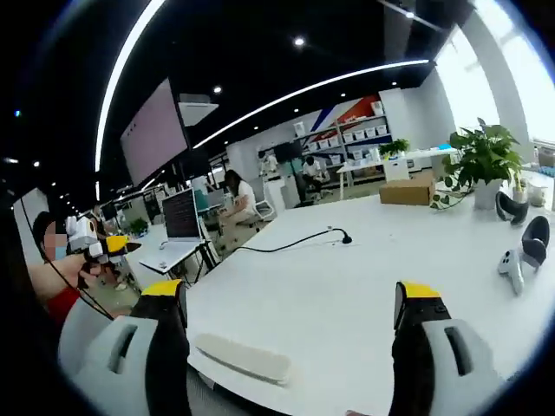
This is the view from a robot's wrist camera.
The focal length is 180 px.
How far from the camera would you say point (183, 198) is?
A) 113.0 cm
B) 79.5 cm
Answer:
B)
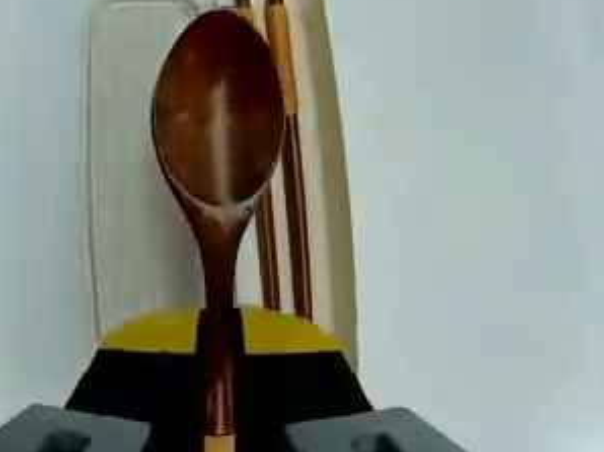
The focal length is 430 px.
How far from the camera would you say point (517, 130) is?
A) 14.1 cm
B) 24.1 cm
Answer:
B)
